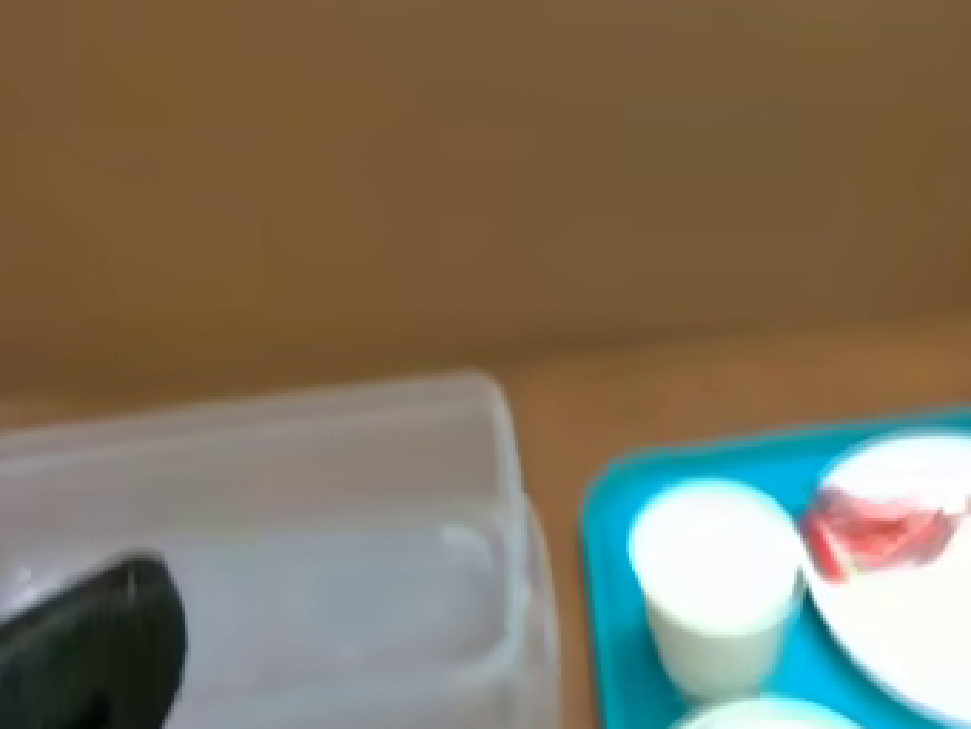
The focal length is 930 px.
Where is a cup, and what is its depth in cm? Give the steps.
Pixel: (716, 542)
Opposite edges: (694, 482), (755, 690)
Size in pixels = sqrt((755 - 694)**2 + (690 - 482)**2) = 217 px
Real size ~ 10.0 cm
Depth = focal length * real size / size in pixels = 930 * 10.0 / 217 = 42.9 cm
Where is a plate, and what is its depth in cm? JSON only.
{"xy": [961, 531], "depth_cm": 47.9}
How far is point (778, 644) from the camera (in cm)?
42.8
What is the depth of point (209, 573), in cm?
52.8
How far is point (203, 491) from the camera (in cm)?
51.7
